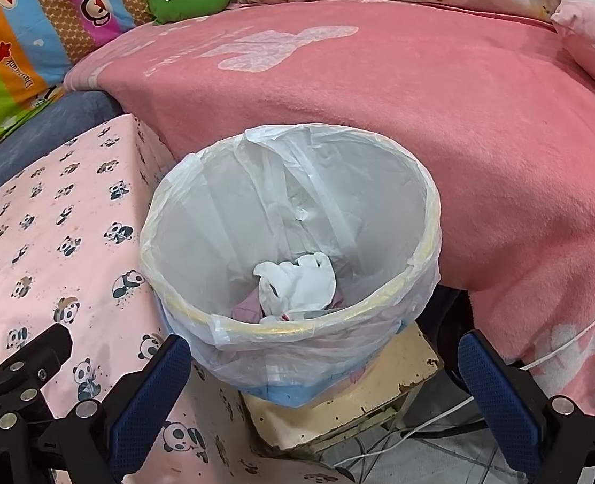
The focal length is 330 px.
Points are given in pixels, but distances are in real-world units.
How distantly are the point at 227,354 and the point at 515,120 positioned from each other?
1.088 ft

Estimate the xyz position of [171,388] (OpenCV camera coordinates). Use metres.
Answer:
(-0.042, 0.047, 0.095)

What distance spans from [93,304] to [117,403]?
0.662 ft

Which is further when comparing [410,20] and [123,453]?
[410,20]

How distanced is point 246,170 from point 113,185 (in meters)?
0.165

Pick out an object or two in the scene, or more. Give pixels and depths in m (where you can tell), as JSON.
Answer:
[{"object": "pink panda-print tablecloth", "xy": [30, 241]}, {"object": "pink blanket", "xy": [431, 102], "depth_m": 0.298}, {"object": "white plastic bag", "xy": [426, 230], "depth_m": 0.217}]

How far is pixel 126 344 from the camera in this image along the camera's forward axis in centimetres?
20.5

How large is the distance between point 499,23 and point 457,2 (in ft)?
0.582

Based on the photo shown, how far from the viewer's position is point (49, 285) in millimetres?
257

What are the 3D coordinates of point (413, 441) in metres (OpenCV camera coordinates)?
(0.293, 0.523, 0.715)

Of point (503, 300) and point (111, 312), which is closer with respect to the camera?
point (111, 312)

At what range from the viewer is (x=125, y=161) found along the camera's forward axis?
38.6 cm

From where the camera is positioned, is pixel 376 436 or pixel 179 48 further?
pixel 376 436

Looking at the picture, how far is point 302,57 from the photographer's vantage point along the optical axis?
428 mm

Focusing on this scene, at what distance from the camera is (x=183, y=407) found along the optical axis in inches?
7.31

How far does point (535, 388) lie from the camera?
66mm

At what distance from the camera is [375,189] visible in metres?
0.339

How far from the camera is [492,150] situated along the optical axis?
0.247 meters
